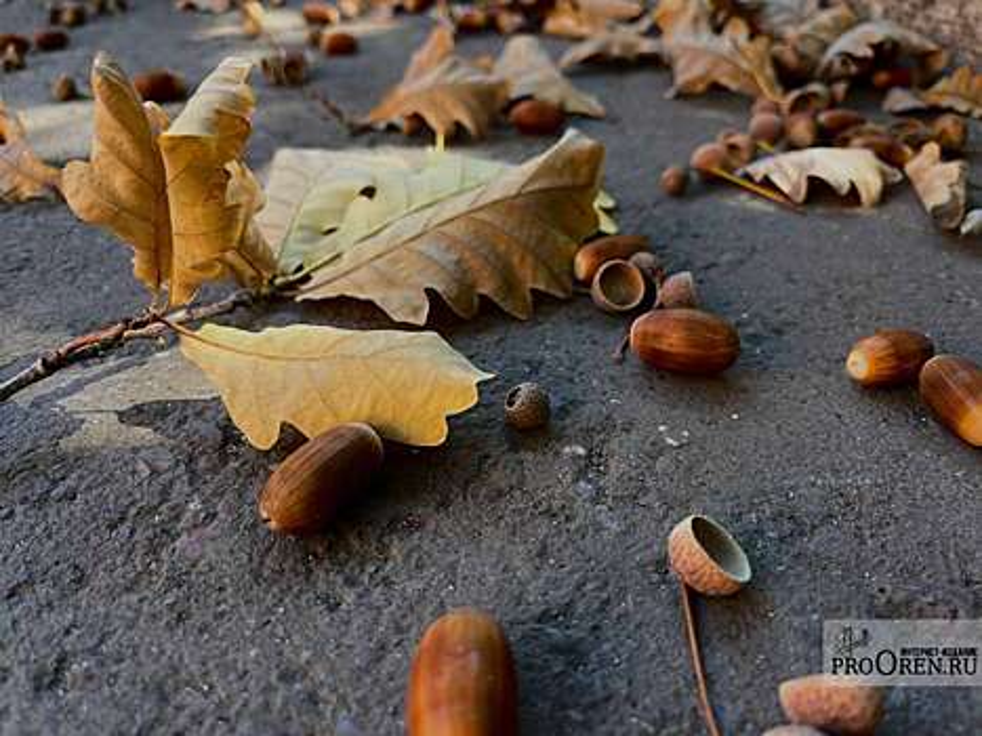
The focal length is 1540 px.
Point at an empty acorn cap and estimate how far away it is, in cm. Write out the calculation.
Location: (707, 556)
Endpoints: (676, 526), (741, 587)
Span in the image = √((741 - 676)² + (587 - 526)²) = 89 px
Physical span ≈ 1.7 cm
Depth = focal length · physical span / span in the image = 1540 · 1.7 / 89 = 29.4 cm
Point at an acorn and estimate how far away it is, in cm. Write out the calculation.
Location: (320, 478)
Endpoints: (268, 524), (375, 434)
Span in the image = √((375 - 268)² + (524 - 434)²) = 140 px
Physical span ≈ 2.8 cm
Depth = focal length · physical span / span in the image = 1540 · 2.8 / 140 = 30.8 cm
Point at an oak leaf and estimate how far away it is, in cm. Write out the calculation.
Location: (451, 234)
Endpoints: (287, 263), (594, 209)
Span in the image = √((594 - 287)² + (263 - 209)²) = 312 px
Physical span ≈ 7.7 cm
Depth = focal length · physical span / span in the image = 1540 · 7.7 / 312 = 38.0 cm
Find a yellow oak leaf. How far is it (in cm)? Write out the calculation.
Location: (335, 379)
Endpoints: (186, 356), (476, 392)
Span in the image = √((476 - 186)² + (392 - 356)²) = 292 px
Physical span ≈ 6.2 cm
Depth = focal length · physical span / span in the image = 1540 · 6.2 / 292 = 32.7 cm
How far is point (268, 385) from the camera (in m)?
0.33
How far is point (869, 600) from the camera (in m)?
0.30
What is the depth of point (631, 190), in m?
0.47
